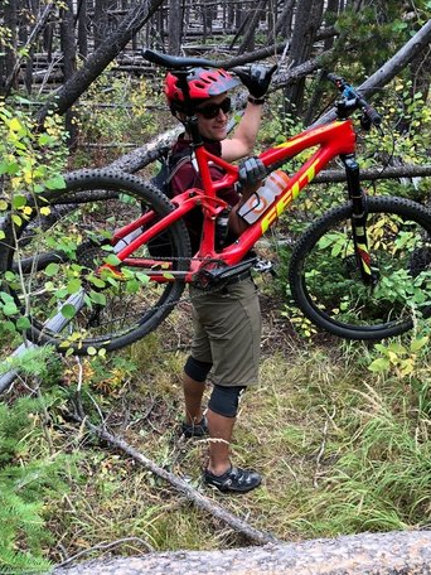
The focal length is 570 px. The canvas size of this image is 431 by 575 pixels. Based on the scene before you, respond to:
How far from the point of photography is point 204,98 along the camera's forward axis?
2742 mm

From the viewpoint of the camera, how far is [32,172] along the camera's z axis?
2.52 m

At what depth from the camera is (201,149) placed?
115 inches

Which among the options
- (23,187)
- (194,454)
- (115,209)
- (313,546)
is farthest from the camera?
(115,209)

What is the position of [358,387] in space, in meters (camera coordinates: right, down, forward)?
(0.97, 0.68, 3.86)

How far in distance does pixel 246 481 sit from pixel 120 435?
0.81 metres

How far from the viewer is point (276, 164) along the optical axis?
3335mm

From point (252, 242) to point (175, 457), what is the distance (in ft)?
4.44

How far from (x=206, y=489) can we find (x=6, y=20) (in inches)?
361

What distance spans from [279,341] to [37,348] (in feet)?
6.82

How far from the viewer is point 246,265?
3.00 metres

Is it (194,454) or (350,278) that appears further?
(350,278)

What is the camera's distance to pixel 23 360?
250 centimetres

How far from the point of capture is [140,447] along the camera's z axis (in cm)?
347

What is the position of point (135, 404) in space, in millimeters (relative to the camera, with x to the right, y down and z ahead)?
(-532, 773, 3795)

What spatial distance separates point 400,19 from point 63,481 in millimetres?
5438

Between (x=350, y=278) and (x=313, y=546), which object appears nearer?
(x=313, y=546)

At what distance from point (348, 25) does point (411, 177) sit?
7.82 feet

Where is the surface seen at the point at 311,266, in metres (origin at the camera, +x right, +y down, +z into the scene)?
(0.77, -0.17, 4.57)

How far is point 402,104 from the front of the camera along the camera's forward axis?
17.7 feet

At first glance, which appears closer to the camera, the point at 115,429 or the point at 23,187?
the point at 23,187

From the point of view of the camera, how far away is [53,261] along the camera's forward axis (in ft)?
11.3

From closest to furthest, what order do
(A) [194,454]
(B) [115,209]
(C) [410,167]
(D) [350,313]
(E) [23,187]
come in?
(E) [23,187] → (A) [194,454] → (D) [350,313] → (C) [410,167] → (B) [115,209]
